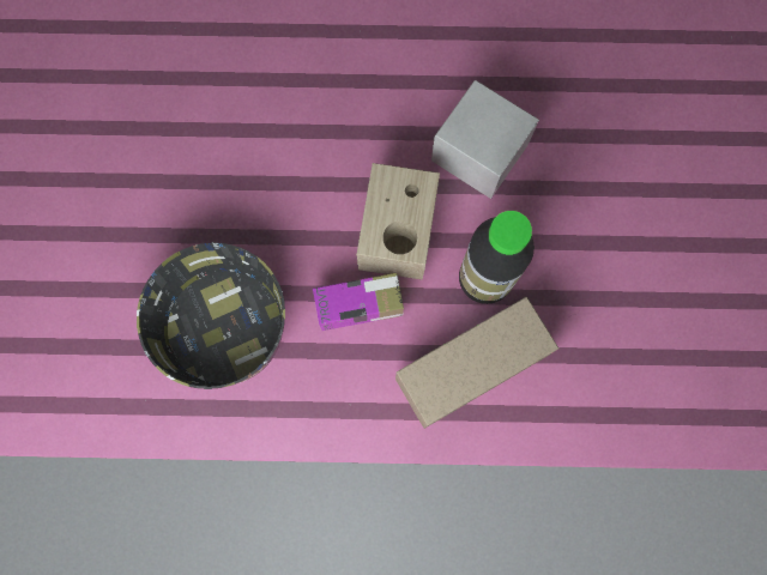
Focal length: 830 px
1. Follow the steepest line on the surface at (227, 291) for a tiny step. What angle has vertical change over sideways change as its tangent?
0 deg.
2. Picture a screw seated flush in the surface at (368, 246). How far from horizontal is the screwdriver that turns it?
90 deg.
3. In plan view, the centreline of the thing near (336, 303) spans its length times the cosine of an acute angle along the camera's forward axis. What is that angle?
79 deg.
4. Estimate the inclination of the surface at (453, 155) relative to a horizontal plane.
89 deg.
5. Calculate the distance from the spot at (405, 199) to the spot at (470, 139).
7.8 cm.
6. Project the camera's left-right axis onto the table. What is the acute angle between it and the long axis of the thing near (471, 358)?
30 deg.
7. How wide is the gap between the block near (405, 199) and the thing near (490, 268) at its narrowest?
3.2 cm.
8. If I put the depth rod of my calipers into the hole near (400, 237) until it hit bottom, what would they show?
4.5 cm.
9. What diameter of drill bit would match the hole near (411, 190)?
1.2 cm.
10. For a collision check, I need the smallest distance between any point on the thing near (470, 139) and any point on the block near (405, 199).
2.5 cm.
